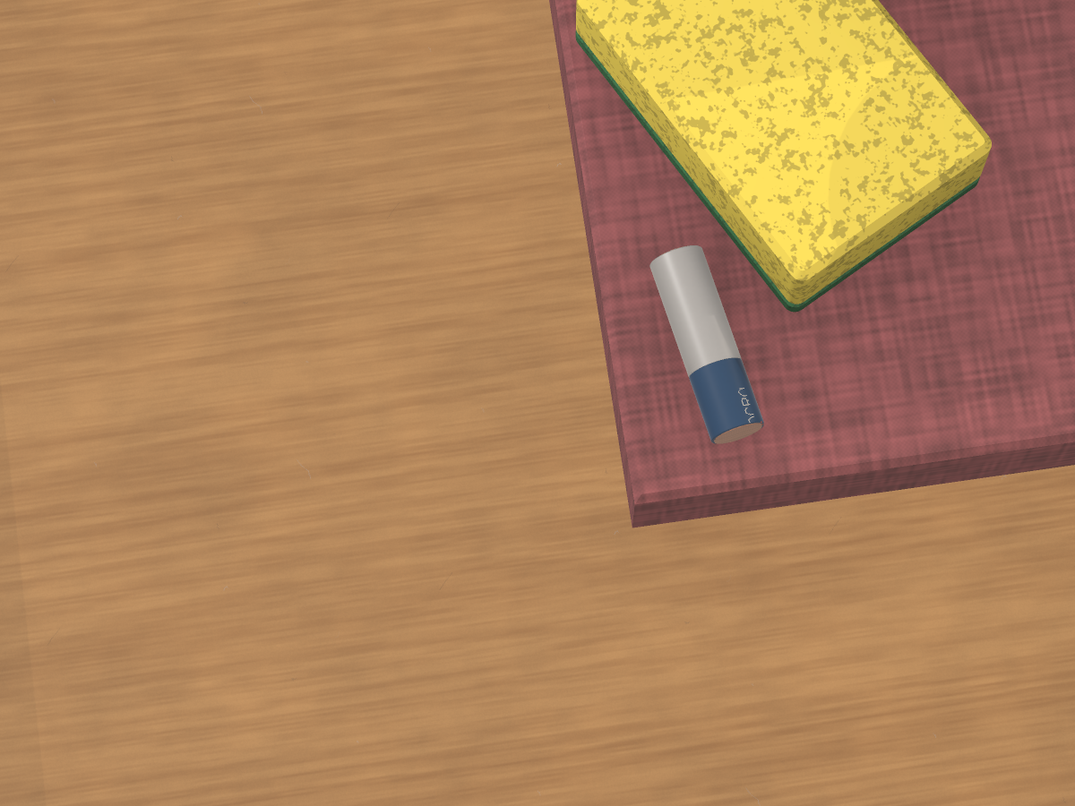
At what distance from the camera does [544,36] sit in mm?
1809

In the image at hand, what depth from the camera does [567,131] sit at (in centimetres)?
179.4

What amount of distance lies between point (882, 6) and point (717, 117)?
0.053 m

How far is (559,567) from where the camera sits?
1731 millimetres

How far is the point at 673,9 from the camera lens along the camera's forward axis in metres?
0.870

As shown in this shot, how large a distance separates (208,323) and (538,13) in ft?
0.801

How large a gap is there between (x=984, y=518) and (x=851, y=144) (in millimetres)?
899

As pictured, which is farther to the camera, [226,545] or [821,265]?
[226,545]

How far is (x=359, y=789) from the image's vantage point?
170.1cm

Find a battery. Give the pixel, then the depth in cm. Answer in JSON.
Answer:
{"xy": [707, 344], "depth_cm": 86.2}

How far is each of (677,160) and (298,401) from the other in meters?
0.887

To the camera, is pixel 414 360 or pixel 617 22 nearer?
pixel 617 22

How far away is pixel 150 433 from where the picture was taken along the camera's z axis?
68.92 inches

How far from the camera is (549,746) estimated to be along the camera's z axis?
1.707 metres

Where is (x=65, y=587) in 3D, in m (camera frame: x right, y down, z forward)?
(-0.241, 0.094, 1.729)

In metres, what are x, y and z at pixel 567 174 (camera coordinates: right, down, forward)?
(0.016, -0.121, 1.788)

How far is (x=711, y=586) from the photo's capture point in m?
1.729
